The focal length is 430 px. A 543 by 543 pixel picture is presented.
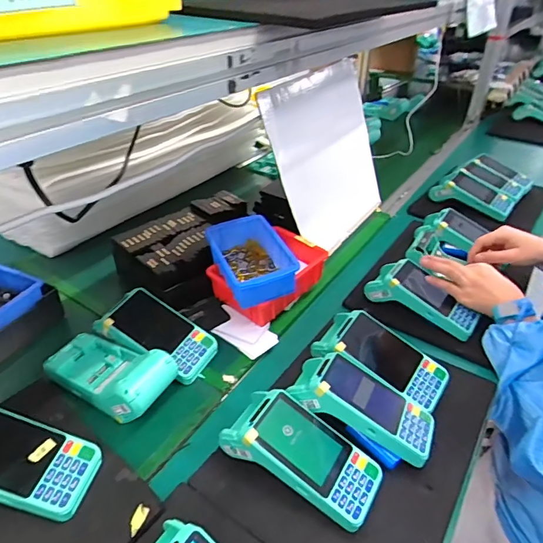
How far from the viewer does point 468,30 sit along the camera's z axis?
1191mm

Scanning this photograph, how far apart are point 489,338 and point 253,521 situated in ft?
1.395

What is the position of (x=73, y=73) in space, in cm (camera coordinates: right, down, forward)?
(-13.7, -13.7, 29.6)

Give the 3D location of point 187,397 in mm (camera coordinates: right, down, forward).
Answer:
(-110, 166, 563)

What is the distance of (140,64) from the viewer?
1.101 ft

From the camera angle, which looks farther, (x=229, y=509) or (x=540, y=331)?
(x=540, y=331)

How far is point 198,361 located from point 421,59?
186.5 centimetres

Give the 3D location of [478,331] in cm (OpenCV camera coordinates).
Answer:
(31.9, 9.3, 65.9)

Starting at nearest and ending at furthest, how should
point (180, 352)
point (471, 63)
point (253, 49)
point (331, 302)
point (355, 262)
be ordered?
point (253, 49), point (180, 352), point (331, 302), point (355, 262), point (471, 63)

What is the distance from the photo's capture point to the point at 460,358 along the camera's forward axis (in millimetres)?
646

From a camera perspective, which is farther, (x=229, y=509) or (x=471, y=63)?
(x=471, y=63)

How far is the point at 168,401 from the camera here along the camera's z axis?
1.843 feet

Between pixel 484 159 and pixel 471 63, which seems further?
pixel 471 63

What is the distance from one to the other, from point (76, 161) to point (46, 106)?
2.023ft

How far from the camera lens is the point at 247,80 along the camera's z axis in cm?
45.1

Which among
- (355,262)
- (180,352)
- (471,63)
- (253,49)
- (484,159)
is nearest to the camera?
(253,49)

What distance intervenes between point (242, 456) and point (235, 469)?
21 millimetres

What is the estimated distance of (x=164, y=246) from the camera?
690mm

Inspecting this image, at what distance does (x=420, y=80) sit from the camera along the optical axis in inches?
75.46

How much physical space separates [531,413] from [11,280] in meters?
0.777

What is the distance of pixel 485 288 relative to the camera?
66.5 centimetres

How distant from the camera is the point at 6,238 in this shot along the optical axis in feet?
2.709

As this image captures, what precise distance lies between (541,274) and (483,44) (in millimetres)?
1296
